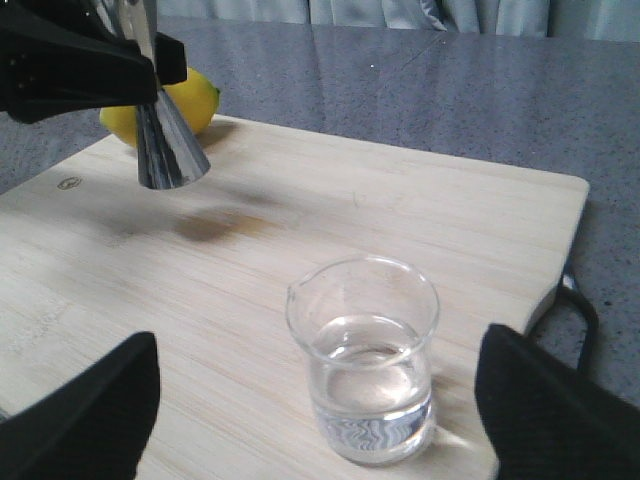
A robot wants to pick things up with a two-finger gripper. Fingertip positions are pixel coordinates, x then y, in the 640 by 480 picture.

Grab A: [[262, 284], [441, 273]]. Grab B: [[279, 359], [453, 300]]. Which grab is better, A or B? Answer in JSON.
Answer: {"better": "B", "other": "slips"}

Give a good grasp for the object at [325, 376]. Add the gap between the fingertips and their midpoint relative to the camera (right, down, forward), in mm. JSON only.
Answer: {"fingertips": [[262, 337], [465, 328]], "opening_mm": 90, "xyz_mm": [17, 46, 218]}

